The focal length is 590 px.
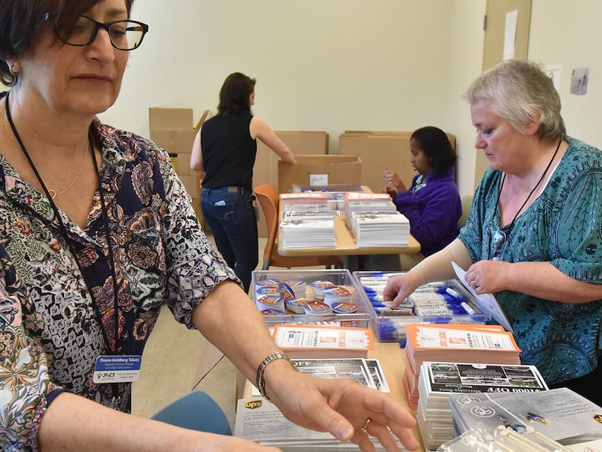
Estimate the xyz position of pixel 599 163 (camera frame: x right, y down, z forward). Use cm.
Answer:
(79, -16, 157)

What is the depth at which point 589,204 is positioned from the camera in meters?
1.54

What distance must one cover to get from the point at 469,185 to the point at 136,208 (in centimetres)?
481

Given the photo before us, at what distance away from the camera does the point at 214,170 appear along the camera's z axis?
3830 millimetres

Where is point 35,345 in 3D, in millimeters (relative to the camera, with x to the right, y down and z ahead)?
(-392, 177, 850)

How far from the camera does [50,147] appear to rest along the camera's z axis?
3.20 ft

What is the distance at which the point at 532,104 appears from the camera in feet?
5.44

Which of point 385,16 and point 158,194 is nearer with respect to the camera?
point 158,194

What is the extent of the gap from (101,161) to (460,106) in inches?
200

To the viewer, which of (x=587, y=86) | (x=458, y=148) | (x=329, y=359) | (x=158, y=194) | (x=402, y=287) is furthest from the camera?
(x=458, y=148)

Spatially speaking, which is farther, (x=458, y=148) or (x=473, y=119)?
(x=458, y=148)

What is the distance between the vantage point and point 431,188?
3.56m

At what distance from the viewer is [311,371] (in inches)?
50.1

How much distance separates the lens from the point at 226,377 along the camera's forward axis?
3292 mm

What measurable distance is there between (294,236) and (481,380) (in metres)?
1.89

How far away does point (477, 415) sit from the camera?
986 mm

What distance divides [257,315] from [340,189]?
11.3 ft

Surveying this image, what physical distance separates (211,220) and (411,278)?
2.41 metres

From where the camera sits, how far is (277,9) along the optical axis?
236 inches

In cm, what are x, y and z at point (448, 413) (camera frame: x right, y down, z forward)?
(28, 35, 110)

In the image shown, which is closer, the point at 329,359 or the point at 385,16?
the point at 329,359

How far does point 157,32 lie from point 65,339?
5.59m

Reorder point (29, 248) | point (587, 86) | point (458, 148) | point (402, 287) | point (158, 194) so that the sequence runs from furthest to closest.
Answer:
1. point (458, 148)
2. point (587, 86)
3. point (402, 287)
4. point (158, 194)
5. point (29, 248)
